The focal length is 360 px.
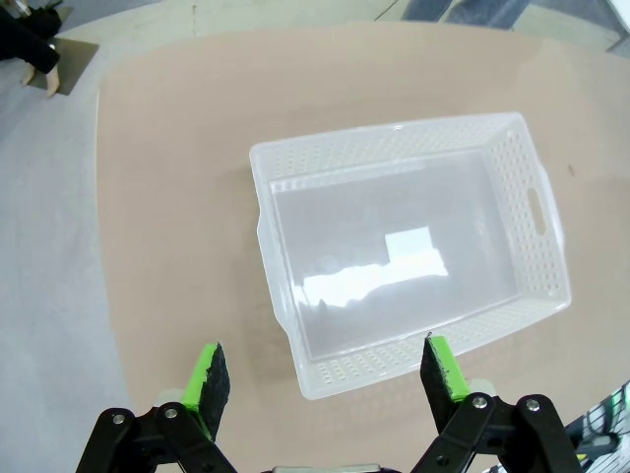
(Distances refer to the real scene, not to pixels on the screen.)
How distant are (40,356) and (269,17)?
1.622 m

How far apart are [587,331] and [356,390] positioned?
331 millimetres

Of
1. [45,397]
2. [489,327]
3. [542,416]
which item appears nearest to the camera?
[542,416]

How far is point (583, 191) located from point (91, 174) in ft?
4.590

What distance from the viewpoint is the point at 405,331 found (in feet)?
1.155

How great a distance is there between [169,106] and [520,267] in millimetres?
439

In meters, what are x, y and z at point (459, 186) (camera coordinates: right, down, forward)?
(0.162, -0.061, 0.375)

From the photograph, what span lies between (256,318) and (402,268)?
0.155 meters

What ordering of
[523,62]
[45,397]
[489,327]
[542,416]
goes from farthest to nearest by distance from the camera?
[45,397] > [523,62] > [489,327] > [542,416]

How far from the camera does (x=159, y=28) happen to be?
1210 millimetres

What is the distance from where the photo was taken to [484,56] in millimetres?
400

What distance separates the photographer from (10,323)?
100.9 cm

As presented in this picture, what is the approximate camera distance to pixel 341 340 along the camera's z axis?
13.57 inches

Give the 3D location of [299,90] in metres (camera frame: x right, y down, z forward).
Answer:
(-0.017, -0.166, 0.367)

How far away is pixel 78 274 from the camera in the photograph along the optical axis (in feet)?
3.499

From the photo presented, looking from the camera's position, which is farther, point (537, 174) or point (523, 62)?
point (523, 62)

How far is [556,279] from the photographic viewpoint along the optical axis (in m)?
0.320

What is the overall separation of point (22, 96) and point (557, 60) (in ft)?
6.114

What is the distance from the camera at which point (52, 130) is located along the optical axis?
43.76 inches

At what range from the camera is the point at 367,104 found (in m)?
0.373

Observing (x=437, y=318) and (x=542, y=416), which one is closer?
(x=542, y=416)

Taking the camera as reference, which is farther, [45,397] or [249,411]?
[45,397]

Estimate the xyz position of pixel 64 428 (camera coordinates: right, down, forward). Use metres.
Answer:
(-0.956, 0.712, 0.987)
